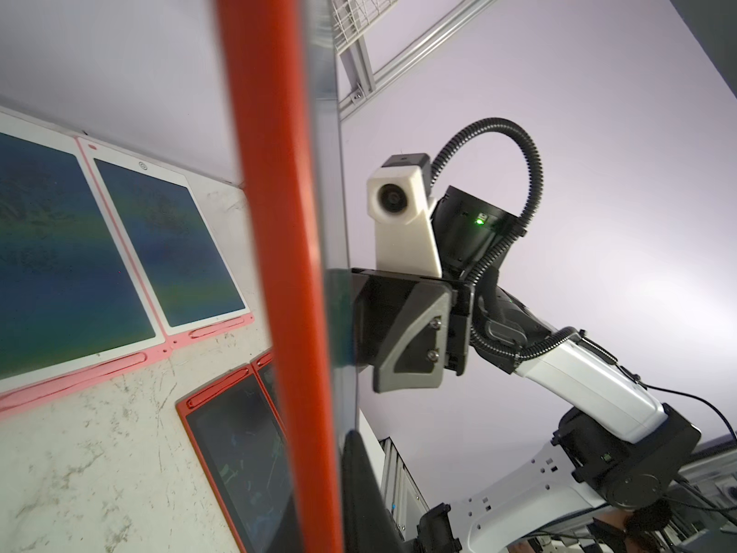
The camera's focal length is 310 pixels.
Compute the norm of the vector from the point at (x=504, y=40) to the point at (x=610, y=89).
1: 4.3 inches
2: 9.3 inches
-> 2
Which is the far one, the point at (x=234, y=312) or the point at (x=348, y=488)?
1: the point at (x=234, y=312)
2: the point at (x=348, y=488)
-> 1
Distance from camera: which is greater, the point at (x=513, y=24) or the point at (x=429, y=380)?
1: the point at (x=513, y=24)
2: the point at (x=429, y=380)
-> 1
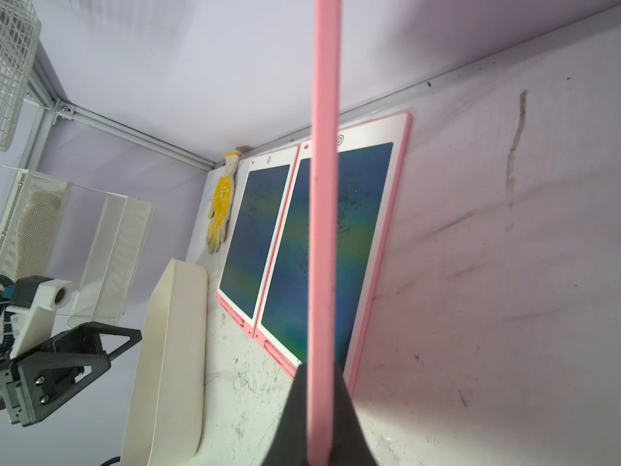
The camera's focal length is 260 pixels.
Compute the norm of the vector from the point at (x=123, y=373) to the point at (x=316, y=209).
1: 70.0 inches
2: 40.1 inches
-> 2
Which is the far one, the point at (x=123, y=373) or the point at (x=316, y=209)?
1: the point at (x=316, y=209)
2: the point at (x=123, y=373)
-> 2
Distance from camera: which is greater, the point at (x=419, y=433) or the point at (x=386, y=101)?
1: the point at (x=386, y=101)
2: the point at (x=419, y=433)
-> 1
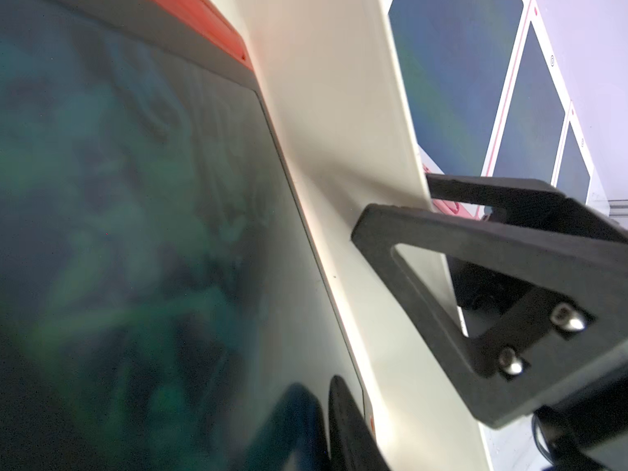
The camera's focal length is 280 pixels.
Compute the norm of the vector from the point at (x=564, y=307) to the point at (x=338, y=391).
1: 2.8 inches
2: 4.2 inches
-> 1
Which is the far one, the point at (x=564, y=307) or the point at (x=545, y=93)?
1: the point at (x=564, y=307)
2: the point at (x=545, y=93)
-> 2
